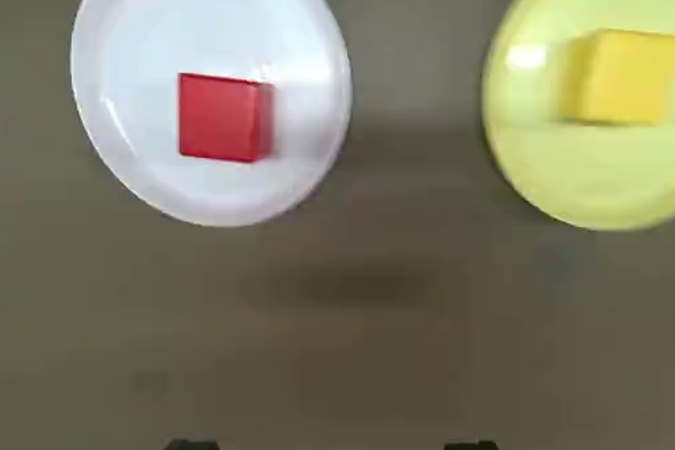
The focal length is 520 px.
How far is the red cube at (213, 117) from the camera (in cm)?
31.9
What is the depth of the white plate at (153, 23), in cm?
35.2
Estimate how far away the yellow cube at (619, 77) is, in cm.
30.3
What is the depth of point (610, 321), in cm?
40.3
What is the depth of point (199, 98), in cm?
30.3
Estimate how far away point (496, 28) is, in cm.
33.4
